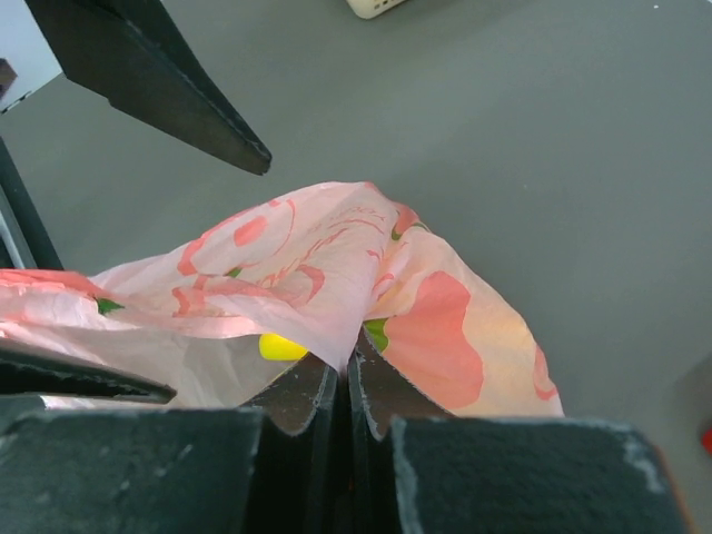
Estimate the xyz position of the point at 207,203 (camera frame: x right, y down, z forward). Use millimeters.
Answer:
(-160, -73, 468)

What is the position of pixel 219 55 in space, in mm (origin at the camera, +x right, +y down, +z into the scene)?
(-166, -263, 526)

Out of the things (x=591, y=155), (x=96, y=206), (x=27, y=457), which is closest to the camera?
(x=27, y=457)

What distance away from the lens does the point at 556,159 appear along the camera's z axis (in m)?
0.414

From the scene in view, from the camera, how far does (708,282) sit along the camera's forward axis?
361 millimetres

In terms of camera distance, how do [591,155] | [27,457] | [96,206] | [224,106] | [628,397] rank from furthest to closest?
[96,206] > [591,155] > [628,397] > [224,106] > [27,457]

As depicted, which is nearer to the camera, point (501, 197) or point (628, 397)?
point (628, 397)

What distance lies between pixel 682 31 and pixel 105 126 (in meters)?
0.641

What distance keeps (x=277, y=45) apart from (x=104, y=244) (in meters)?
0.305

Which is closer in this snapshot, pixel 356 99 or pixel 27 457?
pixel 27 457

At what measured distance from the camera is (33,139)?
0.543 meters

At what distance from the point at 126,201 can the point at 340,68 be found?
0.935 ft

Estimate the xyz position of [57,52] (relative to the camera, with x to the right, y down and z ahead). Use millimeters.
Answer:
(-92, -67, 133)

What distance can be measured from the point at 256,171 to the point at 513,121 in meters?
0.351

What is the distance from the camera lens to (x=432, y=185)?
1.405 feet

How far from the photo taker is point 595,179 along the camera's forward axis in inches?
15.82

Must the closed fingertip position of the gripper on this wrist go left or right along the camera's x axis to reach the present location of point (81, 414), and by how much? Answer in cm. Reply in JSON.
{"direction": "left", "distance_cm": 1.7}

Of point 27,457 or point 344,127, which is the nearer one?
point 27,457

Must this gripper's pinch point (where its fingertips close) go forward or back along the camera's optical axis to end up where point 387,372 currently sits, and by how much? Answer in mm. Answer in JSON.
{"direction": "back", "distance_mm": 51}

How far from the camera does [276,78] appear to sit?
50.0 centimetres

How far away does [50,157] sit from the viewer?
52.9 centimetres

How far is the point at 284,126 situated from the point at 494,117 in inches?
8.75

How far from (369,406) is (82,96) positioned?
63.4 centimetres

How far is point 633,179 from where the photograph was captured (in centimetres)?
39.6

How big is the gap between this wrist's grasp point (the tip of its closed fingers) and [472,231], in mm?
288

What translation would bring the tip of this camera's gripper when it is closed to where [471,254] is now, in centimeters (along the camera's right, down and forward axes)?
(11.0, -3.5, 25.3)

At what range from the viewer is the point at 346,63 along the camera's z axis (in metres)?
0.488
